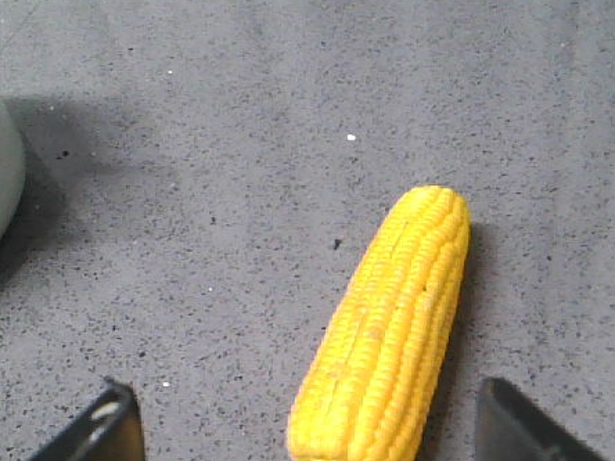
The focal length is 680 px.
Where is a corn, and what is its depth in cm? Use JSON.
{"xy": [359, 411], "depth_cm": 25.2}
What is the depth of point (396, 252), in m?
0.302
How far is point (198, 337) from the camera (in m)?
0.348
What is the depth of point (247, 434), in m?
0.305
